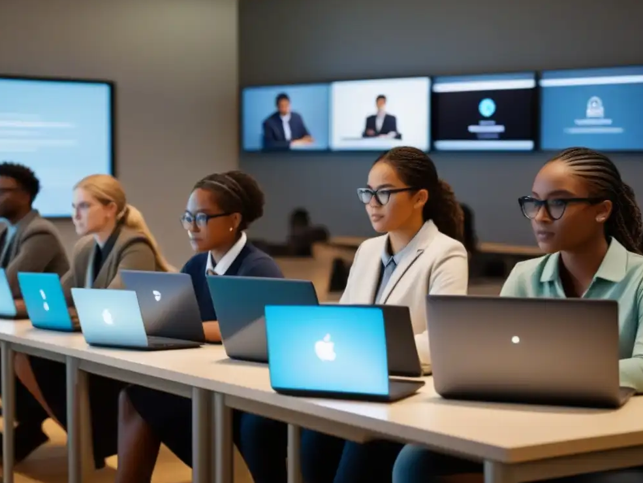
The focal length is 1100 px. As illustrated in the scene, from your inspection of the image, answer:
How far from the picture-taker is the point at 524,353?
213 centimetres

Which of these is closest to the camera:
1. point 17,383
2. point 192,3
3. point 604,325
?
point 604,325

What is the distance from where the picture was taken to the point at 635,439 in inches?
78.3

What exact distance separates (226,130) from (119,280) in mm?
4667

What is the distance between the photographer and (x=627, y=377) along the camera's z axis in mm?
2310

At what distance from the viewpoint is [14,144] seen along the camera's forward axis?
729cm

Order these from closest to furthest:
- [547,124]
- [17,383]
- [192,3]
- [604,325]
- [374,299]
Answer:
1. [604,325]
2. [374,299]
3. [17,383]
4. [547,124]
5. [192,3]

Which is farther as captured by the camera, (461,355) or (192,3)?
(192,3)

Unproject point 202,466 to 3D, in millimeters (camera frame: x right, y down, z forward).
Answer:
(-300, 563, 2759)

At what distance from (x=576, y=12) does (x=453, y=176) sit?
1.29 m

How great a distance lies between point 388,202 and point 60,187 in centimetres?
480

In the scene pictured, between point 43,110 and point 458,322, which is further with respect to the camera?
point 43,110

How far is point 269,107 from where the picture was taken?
8.10 meters

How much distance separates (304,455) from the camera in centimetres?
284

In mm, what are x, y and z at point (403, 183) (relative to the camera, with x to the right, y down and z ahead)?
(236, -165, 3156)

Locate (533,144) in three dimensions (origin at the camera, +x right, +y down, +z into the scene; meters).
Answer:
(1.27, -0.58, 6.59)

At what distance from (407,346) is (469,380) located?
0.89 ft

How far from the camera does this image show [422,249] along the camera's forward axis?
3.08m

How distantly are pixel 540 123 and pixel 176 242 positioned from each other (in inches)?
117

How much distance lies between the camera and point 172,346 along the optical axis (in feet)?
10.4

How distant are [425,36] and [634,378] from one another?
201 inches

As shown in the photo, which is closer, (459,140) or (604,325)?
(604,325)

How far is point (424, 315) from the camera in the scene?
9.97 feet
